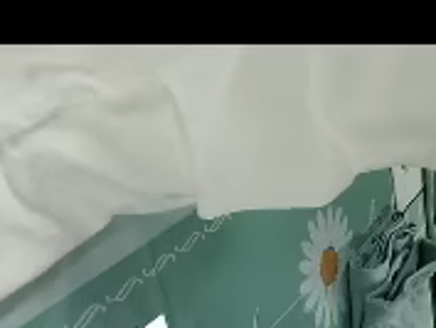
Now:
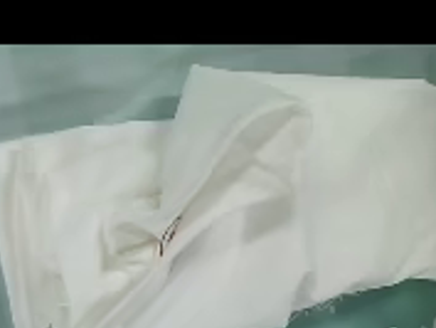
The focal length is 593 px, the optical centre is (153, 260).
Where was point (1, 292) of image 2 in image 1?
out of view
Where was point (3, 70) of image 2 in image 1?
out of view
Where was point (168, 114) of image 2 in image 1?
out of view
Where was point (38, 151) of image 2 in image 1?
out of view
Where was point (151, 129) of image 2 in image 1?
out of view
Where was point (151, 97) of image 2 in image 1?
out of view
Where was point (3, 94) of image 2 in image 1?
out of view
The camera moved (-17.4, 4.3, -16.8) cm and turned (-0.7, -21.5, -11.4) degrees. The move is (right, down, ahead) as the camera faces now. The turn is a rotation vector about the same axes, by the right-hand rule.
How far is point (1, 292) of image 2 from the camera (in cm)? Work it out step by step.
Same point in image 1: out of view, so can't triangulate
Estimated depth ~ 35.2 cm
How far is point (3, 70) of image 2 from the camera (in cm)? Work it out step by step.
Same point in image 1: out of view, so can't triangulate
Estimated depth ~ 32.8 cm
